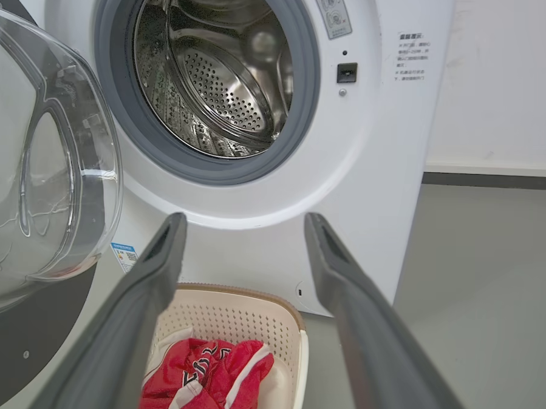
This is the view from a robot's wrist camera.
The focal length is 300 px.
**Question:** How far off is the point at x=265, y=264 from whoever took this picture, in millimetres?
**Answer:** 565

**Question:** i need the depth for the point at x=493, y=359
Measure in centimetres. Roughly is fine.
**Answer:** 56

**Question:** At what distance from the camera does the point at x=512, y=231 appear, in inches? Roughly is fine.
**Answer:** 32

